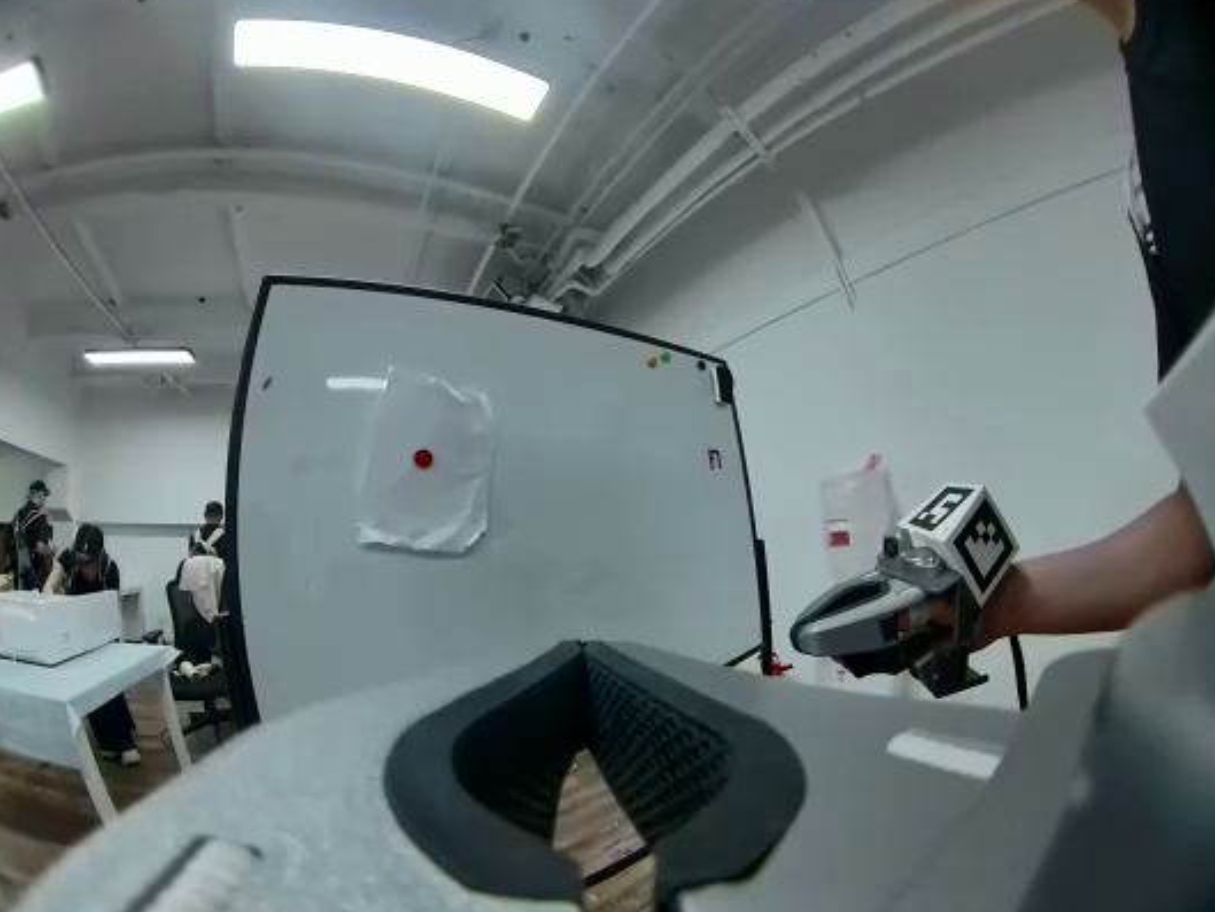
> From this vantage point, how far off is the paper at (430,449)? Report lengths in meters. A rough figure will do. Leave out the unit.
0.56
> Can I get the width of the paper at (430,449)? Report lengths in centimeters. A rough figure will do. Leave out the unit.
21
